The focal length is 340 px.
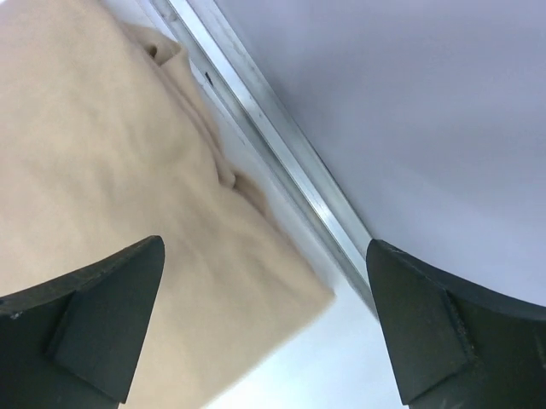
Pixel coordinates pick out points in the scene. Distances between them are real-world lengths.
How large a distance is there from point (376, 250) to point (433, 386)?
0.056 m

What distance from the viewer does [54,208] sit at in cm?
20.5

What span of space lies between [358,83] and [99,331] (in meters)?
0.141

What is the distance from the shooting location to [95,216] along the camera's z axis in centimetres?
21.0

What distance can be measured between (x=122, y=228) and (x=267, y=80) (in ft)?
0.442

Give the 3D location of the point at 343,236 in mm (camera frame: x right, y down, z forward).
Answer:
(53, 24, 246)

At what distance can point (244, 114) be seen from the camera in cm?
21.6

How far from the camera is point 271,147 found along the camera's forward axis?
0.224 metres

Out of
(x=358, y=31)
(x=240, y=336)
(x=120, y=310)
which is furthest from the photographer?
(x=240, y=336)

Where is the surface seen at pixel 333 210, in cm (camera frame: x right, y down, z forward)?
(4.5, 0.6, 24.7)

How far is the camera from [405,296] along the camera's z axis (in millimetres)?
108

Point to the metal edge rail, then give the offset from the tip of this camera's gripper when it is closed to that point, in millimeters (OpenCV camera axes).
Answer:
(281,145), offset (10, -58, 76)

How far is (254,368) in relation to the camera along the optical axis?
247mm

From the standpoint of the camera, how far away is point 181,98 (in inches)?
7.82

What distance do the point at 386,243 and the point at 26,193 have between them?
0.206 meters

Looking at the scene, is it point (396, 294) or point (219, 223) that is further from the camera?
point (219, 223)

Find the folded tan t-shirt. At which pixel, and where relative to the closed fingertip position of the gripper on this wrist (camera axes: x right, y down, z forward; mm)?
(102, 153), offset (-100, -49, 55)

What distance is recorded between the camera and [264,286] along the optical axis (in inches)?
8.99

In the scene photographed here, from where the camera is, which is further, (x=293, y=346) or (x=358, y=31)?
(x=293, y=346)
